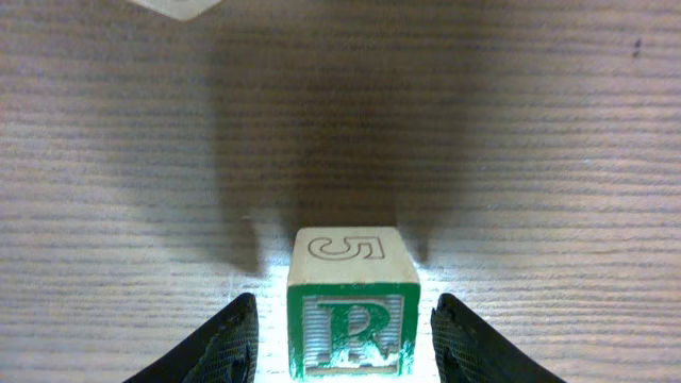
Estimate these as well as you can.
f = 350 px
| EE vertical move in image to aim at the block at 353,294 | Up |
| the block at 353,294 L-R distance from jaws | 3 mm to the right |
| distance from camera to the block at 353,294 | 74 mm |
